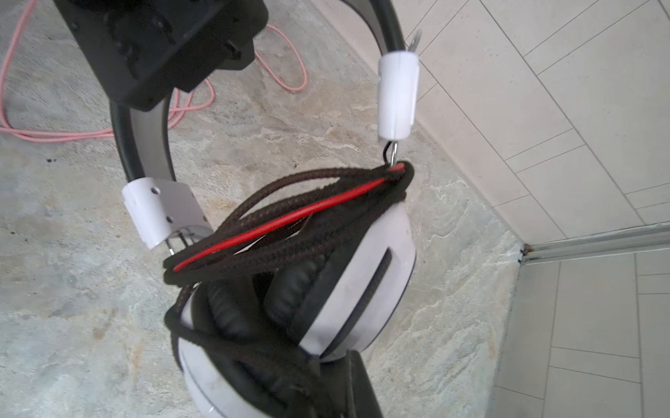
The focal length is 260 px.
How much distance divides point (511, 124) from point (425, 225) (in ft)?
0.810

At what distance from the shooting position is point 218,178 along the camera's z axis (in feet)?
1.163

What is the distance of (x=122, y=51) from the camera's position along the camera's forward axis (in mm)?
97

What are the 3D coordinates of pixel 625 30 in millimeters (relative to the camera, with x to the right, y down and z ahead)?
(388, -223, 365)

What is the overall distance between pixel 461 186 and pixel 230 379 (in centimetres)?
59.7

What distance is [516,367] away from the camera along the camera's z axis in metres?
0.532

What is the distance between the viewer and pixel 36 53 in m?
0.302

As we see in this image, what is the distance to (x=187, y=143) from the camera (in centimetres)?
34.9

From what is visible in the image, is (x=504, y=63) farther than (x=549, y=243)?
No

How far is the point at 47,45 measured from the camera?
0.309 m

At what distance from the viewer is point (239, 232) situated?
0.110 meters

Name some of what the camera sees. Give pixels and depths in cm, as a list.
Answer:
- white headset [380, 266]: 11.2 cm
- ear cups [223, 391]: 10.2 cm

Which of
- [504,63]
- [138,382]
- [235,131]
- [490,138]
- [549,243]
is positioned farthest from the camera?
[549,243]

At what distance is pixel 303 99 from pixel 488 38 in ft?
1.058

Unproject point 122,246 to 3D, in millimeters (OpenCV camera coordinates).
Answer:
(-236, 39, 287)

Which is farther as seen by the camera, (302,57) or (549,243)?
(549,243)

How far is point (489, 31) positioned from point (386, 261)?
1.624 feet

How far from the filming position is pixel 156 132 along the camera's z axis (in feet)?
0.485
